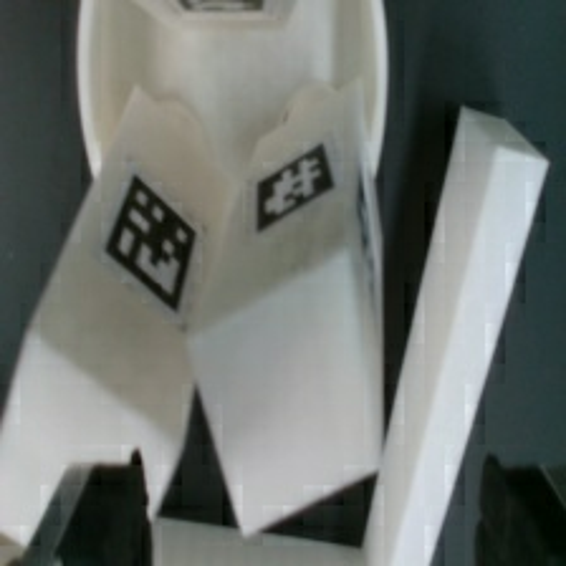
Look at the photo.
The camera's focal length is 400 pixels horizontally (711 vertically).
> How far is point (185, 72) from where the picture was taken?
The depth is 14.9 cm.
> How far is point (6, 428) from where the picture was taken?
The depth is 8.6 cm.
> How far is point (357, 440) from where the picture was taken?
The depth is 9.0 cm.
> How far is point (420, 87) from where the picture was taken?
The depth is 16.5 cm.
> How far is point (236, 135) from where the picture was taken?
The depth is 15.5 cm.
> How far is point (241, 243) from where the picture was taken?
The depth is 9.7 cm.
